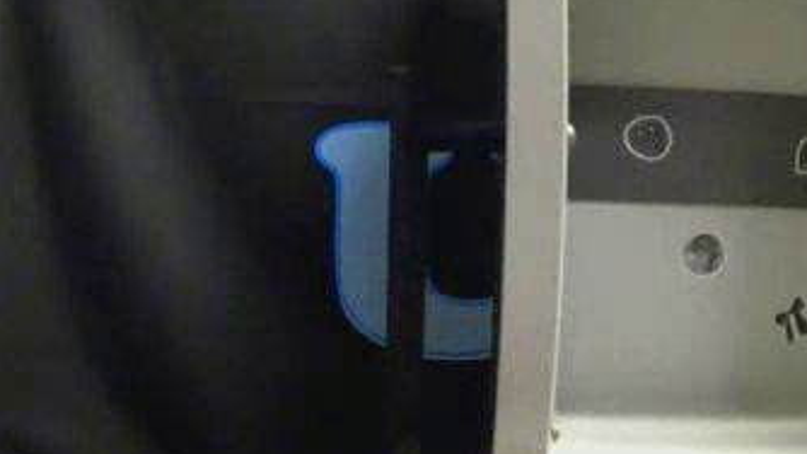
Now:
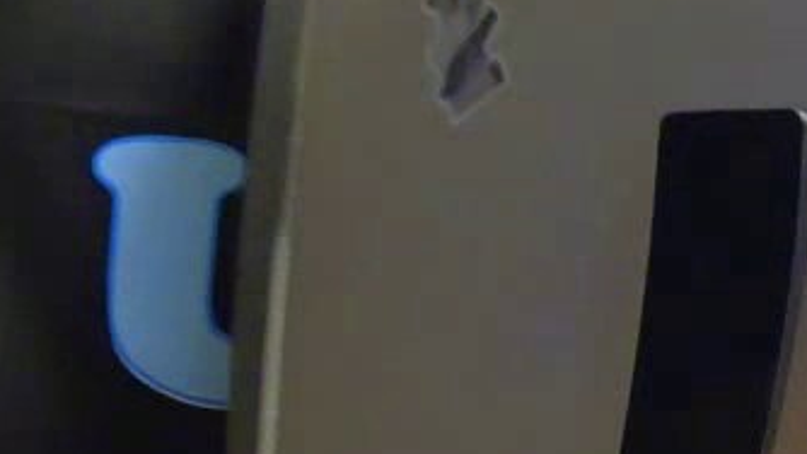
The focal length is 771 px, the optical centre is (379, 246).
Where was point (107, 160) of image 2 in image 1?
[327, 146]
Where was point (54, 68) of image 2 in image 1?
[273, 70]
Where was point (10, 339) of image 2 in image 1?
[249, 310]
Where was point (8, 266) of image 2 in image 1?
[244, 247]
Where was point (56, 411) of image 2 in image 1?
[292, 373]
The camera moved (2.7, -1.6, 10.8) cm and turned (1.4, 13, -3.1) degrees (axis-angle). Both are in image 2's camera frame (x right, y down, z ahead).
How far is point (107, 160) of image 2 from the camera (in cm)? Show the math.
Same point in image 1: (327, 146)
Lens distortion: too large to triangulate
Depth: about 76.8 cm
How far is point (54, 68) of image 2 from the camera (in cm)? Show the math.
Same point in image 1: (273, 70)
Lens distortion: too large to triangulate
Depth: about 75.0 cm
